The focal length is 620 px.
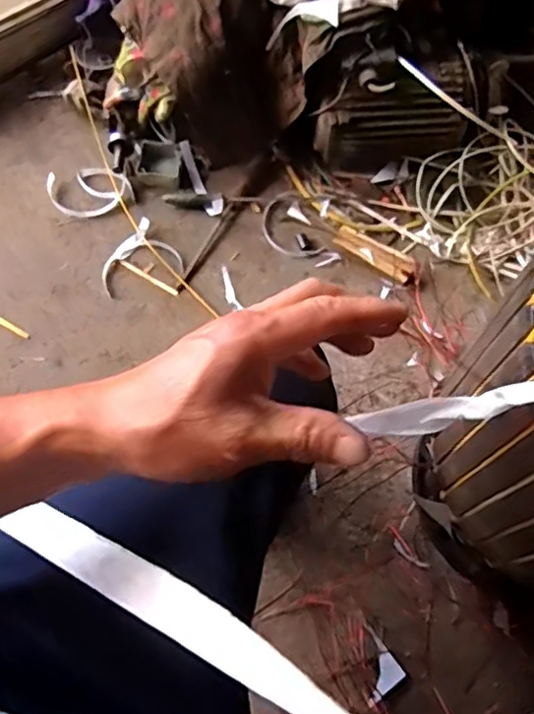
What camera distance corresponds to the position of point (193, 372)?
272mm

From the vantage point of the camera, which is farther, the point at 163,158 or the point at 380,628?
the point at 163,158

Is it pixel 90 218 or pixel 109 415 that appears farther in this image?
pixel 90 218

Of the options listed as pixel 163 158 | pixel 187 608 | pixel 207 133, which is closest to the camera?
pixel 187 608

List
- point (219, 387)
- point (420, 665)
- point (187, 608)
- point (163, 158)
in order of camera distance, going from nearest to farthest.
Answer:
point (219, 387)
point (187, 608)
point (420, 665)
point (163, 158)

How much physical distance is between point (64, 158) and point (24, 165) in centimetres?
7.2

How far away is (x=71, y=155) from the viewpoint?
3.444 feet

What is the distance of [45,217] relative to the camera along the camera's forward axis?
3.316ft

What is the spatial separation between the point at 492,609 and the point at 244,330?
66.9 centimetres

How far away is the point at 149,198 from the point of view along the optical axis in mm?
1035

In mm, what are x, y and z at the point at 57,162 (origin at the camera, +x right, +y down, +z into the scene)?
(-362, -337, 1049)

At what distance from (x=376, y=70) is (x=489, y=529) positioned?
68.7cm

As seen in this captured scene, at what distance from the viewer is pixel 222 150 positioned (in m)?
1.00

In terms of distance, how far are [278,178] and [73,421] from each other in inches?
33.63

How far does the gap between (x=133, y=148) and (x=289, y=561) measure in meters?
0.71

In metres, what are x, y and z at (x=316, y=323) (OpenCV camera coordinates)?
(0.022, -0.016, 0.284)

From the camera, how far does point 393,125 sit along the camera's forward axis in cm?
95.5

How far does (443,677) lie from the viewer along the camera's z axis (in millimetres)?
774

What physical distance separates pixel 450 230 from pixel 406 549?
49.7cm

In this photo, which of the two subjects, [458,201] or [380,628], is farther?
[458,201]

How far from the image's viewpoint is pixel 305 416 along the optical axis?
11.03 inches

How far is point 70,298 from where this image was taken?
0.96 metres

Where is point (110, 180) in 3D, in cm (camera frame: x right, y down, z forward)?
(-26.4, -29.8, 102.9)
